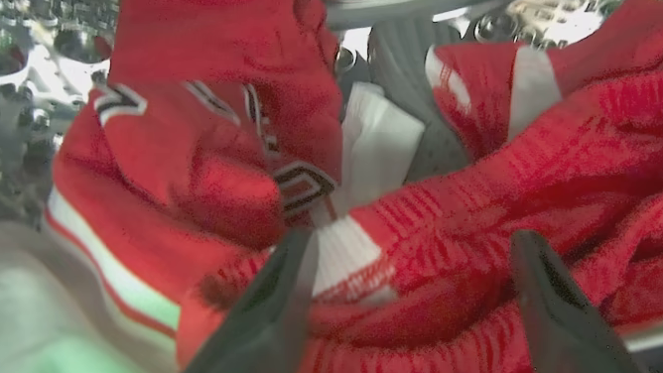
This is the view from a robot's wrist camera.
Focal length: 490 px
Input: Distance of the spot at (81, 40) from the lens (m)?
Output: The spot at (81, 40) lies at roughly 0.279 m from the camera.
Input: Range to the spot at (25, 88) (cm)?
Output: The spot at (25, 88) sits 25.4 cm from the camera.
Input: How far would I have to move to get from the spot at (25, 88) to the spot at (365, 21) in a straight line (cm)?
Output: In the real scene, the spot at (25, 88) and the spot at (365, 21) are separated by 18.1 cm, point to point.
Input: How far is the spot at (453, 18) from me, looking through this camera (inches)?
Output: The depth of the spot at (453, 18) is 11.6 in.
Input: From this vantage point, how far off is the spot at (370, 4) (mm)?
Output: The depth of the spot at (370, 4) is 315 mm.
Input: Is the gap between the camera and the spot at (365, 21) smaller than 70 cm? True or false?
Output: True.
